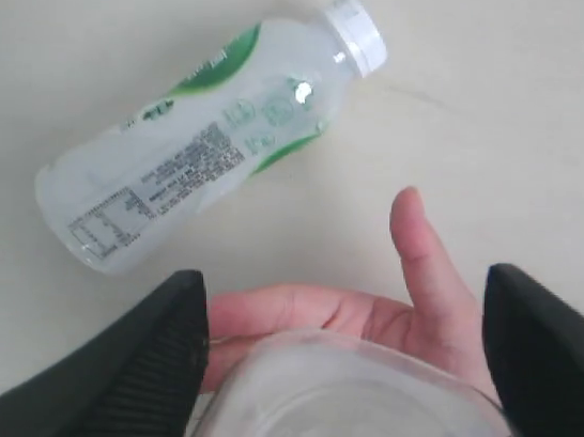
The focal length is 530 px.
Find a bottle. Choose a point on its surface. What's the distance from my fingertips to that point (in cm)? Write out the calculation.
Where the fingertips would meet: pixel (345, 308), depth ≈ 12.0 cm
Bottle: pixel (112, 197), depth ≈ 23.9 cm
Forward = object depth - fingertip depth = 23.9 - 12.0 = 11.9 cm
Right of the fingertips ≈ -10.3 cm
Down from the fingertips ≈ -1.7 cm
Distance = sqrt(forward^2 + right^2 + down^2) = sqrt(11.9^2 + (-10.3)^2 + (-1.7)^2) = 15.8 cm
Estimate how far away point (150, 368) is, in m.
0.089
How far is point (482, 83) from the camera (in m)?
0.300
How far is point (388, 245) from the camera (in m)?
0.295
